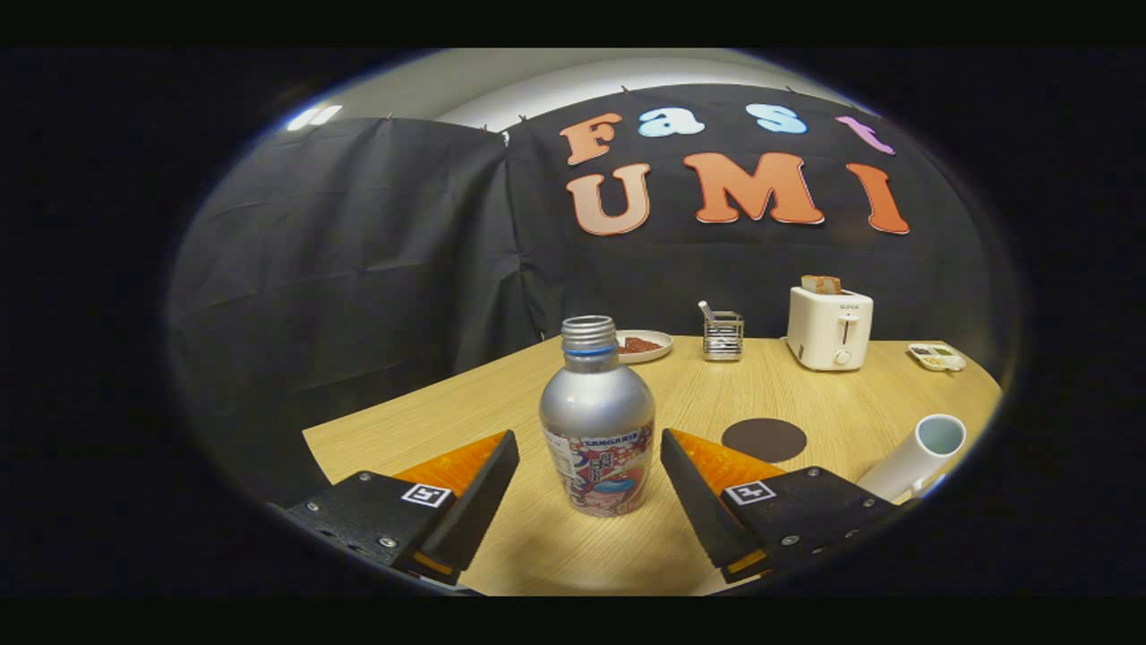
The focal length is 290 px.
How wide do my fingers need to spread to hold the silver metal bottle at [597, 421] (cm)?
6.9 centimetres.
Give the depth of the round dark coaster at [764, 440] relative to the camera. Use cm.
27.2 centimetres.
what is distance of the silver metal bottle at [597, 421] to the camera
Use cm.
15.5 centimetres.
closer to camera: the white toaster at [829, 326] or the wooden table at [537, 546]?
The wooden table.
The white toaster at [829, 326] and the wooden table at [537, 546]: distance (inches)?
22.1 inches.
